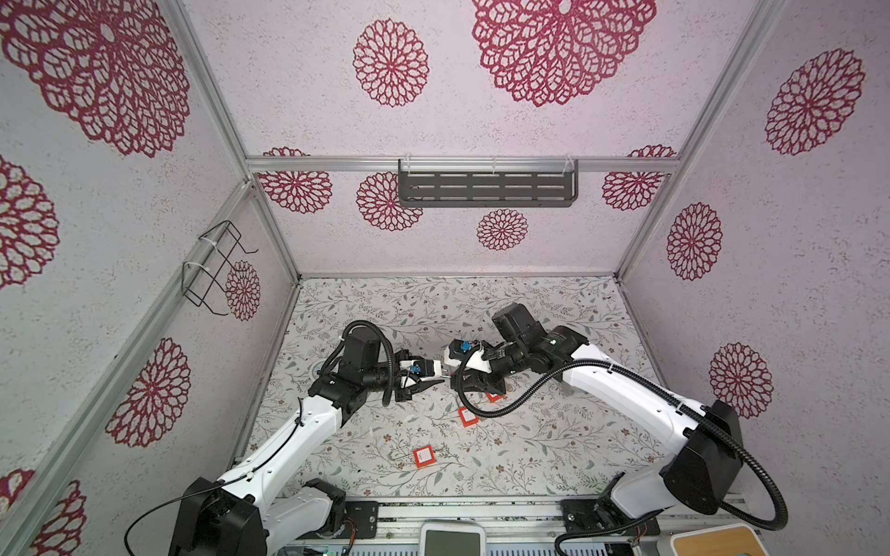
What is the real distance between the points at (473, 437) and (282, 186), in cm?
88.4
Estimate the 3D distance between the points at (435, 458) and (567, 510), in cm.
31.5
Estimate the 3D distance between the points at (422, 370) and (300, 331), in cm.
61.7
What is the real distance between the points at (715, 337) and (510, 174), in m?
0.674
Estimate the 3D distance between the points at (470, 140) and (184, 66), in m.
0.655
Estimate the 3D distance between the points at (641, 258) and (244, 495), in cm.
126.2
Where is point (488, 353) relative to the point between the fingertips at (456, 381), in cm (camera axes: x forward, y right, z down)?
-9.8, 5.6, -7.3
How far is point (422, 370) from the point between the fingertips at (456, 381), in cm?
14.7
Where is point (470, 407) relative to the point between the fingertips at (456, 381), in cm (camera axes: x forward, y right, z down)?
-18.8, 1.5, 0.3
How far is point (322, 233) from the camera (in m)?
1.135
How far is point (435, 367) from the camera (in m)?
0.639
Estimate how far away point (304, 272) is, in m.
1.263
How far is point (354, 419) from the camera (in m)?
0.906
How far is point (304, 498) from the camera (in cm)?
60.5
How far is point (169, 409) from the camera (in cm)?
71.0
